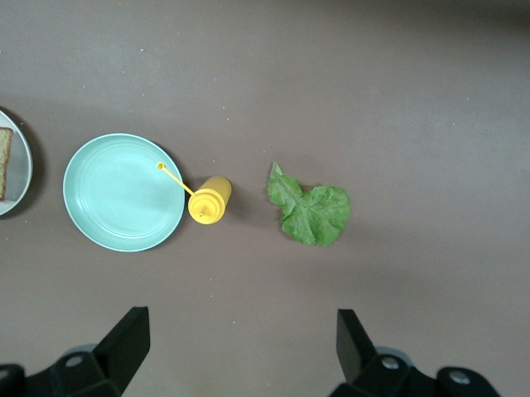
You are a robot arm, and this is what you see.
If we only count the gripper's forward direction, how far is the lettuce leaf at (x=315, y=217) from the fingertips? 39.4 cm
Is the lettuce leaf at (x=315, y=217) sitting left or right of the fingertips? right
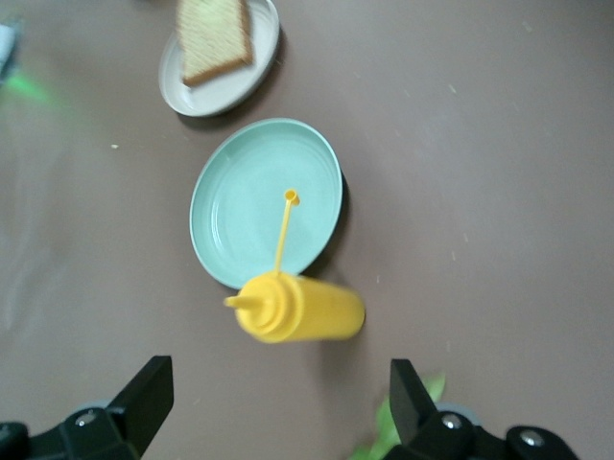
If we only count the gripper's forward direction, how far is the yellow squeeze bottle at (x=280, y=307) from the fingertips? 6.7 cm
